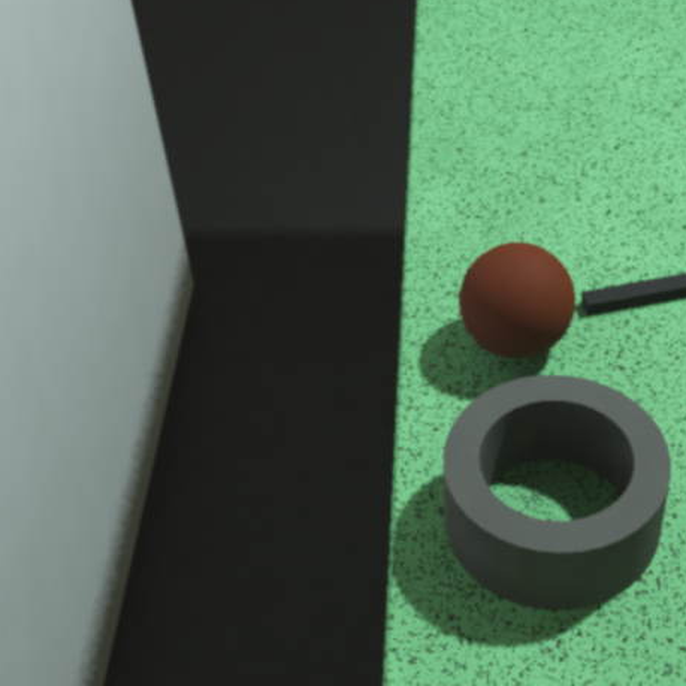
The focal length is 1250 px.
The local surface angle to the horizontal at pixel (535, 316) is 64 deg.
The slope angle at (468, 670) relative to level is 0 deg.
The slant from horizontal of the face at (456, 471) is 0 deg.
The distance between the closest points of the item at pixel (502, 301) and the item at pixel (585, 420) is 40 millimetres.
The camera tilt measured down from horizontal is 45 deg.
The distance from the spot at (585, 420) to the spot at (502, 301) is 84 millimetres.
